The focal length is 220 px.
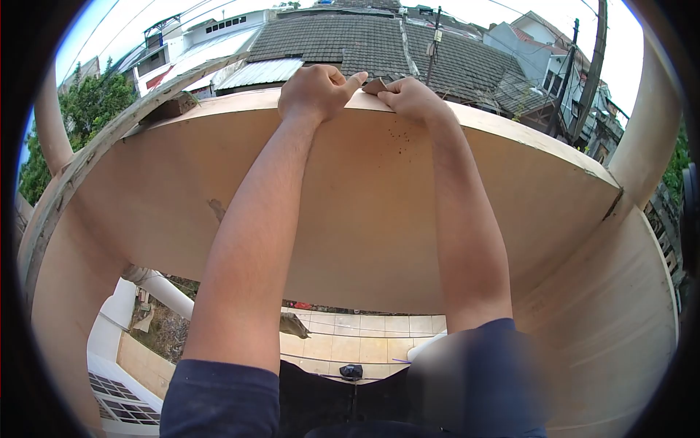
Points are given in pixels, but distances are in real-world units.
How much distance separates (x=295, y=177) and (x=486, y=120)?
378mm

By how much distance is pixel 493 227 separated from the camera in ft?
0.776

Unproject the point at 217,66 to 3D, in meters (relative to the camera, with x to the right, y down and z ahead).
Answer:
(-0.426, -0.465, 0.458)

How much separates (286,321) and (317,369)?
167.8cm

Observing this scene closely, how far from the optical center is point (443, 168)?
0.266 m

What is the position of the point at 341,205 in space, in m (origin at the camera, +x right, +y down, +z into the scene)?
(-0.036, -0.031, 0.502)

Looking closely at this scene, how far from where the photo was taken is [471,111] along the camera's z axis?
1.255 ft

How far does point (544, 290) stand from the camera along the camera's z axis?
28.88 inches

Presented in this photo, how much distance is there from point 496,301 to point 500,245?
68 millimetres

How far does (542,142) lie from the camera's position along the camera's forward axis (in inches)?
13.92

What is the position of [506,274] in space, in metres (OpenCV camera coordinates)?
(0.185, 0.068, 0.226)

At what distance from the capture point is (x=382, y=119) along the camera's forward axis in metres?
0.328

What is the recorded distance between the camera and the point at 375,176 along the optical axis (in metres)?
0.418

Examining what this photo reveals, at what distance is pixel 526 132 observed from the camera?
371mm

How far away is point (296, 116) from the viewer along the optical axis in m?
0.263
